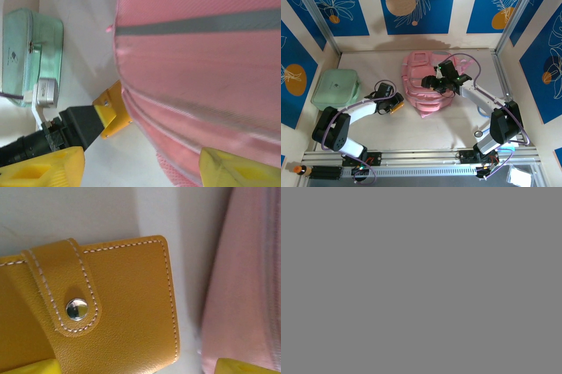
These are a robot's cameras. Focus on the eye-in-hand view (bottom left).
how far from the bag at pixel column 251, row 271 are the gripper tips right now
[inches]
Answer: 3.2 inches
how far from the mustard-yellow wallet at pixel column 123, row 303 are the gripper tips right now
[inches]
Answer: 1.2 inches
